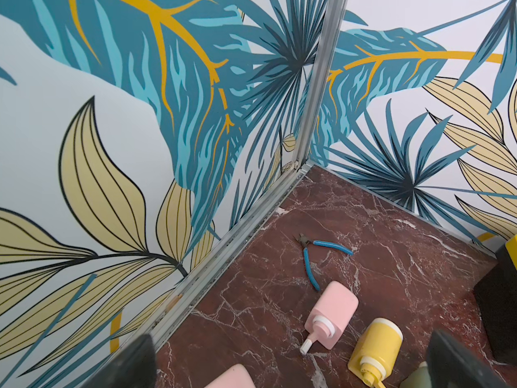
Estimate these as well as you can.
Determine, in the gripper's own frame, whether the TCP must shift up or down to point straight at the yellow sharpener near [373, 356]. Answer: Down.
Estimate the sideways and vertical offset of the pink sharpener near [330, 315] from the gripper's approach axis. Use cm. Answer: Right: 5.6 centimeters, down: 26.0 centimeters.
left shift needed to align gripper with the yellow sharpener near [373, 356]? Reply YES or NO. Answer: NO.
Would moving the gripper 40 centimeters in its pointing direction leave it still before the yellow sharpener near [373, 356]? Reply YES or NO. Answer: NO.
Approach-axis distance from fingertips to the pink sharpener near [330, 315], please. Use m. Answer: Approx. 0.225 meters.
